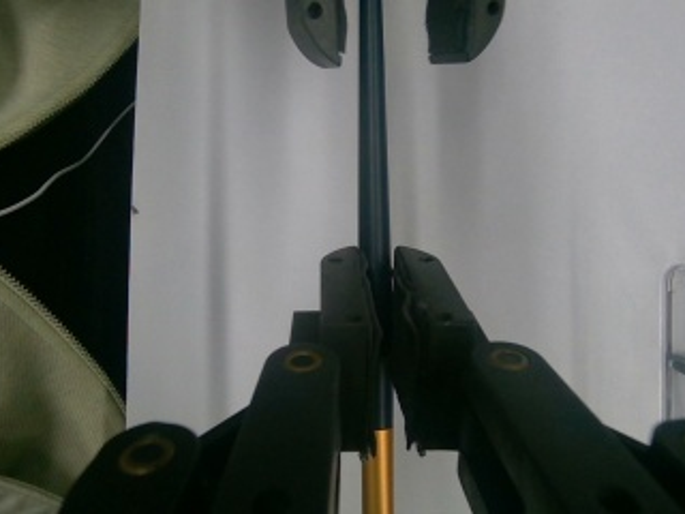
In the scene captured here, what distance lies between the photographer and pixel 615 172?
22.3 centimetres

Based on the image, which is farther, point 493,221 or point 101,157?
point 101,157

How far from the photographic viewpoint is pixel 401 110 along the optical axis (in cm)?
21.4

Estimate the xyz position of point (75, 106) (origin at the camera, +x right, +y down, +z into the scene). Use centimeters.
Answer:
(-13.5, -7.6, 23.1)

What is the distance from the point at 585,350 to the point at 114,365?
0.234 metres

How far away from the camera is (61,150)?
0.226m

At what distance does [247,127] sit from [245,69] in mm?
26

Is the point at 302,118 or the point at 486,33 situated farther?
the point at 302,118

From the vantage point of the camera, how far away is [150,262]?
0.199 m

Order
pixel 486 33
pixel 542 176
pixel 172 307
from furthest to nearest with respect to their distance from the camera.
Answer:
pixel 542 176
pixel 172 307
pixel 486 33

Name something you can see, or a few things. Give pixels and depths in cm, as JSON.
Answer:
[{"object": "thin dark-blue brush", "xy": [373, 150], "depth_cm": 9.0}]

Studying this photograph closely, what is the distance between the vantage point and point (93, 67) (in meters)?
0.229

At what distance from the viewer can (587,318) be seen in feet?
0.712

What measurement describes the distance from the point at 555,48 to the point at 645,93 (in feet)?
0.162

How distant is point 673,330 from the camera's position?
0.716 feet

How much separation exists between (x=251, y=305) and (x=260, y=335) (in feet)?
0.044

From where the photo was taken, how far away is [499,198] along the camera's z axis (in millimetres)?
216

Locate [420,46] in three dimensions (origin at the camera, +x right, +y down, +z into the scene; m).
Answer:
(0.036, -0.098, 0.216)
